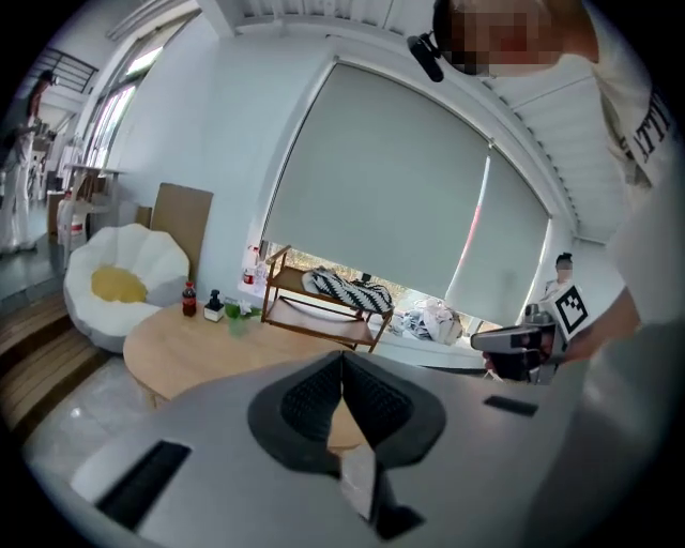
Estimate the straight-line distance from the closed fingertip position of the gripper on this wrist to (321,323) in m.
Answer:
0.889

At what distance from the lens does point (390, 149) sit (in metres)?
1.057

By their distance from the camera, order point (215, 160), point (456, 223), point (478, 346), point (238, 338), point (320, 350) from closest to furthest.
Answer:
point (478, 346)
point (238, 338)
point (320, 350)
point (215, 160)
point (456, 223)

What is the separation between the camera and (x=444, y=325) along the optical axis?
1.279 m

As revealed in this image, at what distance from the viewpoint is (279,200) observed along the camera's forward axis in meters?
1.106

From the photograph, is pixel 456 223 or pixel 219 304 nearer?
pixel 219 304

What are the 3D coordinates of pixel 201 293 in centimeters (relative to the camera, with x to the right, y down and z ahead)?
(-110.2, 16.0, 104.2)

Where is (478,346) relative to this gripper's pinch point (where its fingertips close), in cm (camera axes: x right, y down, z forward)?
(22.2, 6.8, 9.8)

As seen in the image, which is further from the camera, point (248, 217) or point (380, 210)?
point (380, 210)

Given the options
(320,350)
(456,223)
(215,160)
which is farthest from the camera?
(456,223)

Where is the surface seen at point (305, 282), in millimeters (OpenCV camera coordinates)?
(-196, 46, 874)

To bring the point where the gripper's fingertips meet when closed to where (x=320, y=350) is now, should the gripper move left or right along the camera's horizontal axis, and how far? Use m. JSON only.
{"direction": "left", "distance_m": 0.104}

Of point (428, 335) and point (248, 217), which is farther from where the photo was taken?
point (428, 335)

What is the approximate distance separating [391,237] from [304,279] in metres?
0.764

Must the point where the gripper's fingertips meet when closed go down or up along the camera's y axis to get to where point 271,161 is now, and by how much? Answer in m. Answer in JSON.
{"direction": "up", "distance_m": 0.778}

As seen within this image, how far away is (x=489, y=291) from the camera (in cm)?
145.9

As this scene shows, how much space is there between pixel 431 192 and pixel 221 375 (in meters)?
1.705

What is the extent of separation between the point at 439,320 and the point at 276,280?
1.359 m

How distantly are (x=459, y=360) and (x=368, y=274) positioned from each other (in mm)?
1438

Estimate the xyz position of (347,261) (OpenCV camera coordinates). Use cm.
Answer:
(4.8, -9.4, 125.8)

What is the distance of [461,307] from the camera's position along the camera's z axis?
1.469m

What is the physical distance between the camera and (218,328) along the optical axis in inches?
22.90

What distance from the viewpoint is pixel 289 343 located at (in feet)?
2.250

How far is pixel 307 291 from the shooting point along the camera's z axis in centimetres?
77.9

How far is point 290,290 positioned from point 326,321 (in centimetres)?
36.7

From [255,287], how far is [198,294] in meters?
0.515

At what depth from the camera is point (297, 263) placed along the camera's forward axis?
1363 mm
